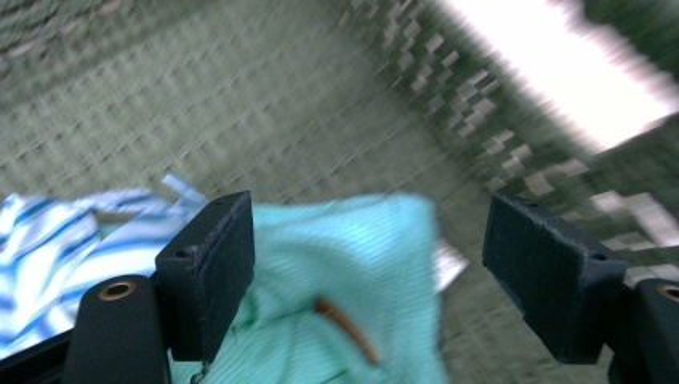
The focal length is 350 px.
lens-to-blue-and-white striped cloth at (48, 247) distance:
17 cm.
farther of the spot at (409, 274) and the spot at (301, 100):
The spot at (301, 100).
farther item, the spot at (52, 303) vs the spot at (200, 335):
The spot at (52, 303).
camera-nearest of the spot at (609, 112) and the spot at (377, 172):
The spot at (609, 112).
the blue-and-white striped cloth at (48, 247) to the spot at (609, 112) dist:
23 cm.
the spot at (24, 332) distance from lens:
15 cm.
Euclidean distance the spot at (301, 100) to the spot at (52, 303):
15 cm.
